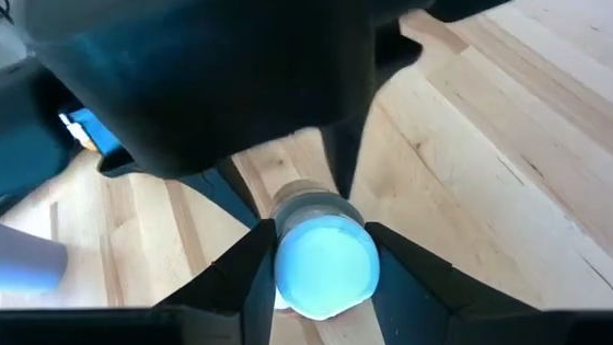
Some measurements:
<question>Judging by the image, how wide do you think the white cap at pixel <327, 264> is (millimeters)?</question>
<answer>It's about 27 mm across.</answer>
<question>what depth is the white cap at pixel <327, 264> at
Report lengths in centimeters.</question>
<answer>Approximately 8.9 cm.</answer>
